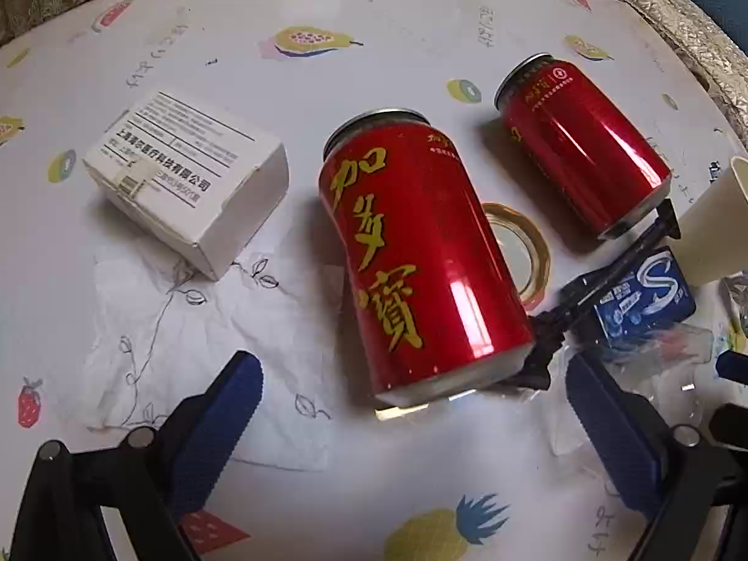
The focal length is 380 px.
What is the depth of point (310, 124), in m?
0.214
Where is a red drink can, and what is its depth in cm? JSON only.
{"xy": [441, 317], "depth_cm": 11.6}
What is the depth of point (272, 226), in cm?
18.3
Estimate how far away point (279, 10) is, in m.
0.257
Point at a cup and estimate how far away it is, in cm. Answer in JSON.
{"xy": [736, 225], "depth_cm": 17.3}
